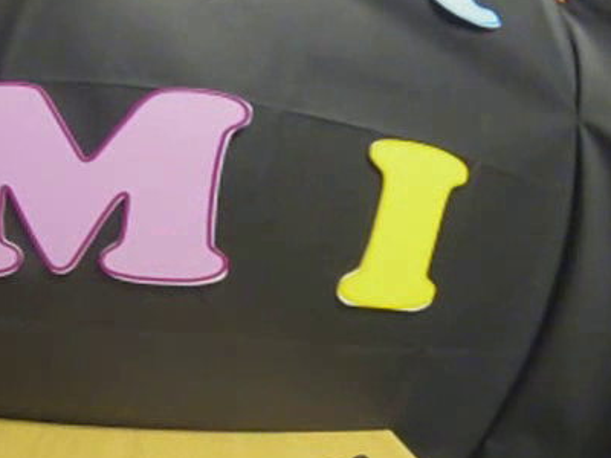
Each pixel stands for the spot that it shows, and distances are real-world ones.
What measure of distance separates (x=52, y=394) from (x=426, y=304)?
1.832ft

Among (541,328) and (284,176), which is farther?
(541,328)

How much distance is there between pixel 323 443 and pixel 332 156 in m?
0.482

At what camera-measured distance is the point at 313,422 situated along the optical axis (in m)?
0.662

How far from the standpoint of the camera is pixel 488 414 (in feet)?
2.618

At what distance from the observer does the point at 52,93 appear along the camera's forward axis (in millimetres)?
447

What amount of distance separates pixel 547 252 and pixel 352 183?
427 millimetres

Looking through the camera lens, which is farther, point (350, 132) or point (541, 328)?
point (541, 328)

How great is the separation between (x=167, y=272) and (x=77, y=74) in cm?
29.9

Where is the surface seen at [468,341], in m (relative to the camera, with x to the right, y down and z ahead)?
(0.282, 0.189, 0.723)

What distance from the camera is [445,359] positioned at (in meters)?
0.714

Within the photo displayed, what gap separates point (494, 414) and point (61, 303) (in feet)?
2.667

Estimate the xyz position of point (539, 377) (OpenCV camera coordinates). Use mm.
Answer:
(482, 275, 773)

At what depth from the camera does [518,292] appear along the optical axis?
2.432 feet

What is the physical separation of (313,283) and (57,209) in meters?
0.333

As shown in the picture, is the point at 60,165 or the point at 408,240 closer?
the point at 60,165

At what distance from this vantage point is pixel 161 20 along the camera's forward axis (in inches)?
18.86

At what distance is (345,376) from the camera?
65.6cm

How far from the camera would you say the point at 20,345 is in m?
0.484

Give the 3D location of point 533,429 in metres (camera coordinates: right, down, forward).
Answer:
(0.486, 0.388, 0.748)

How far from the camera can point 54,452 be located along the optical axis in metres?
0.465
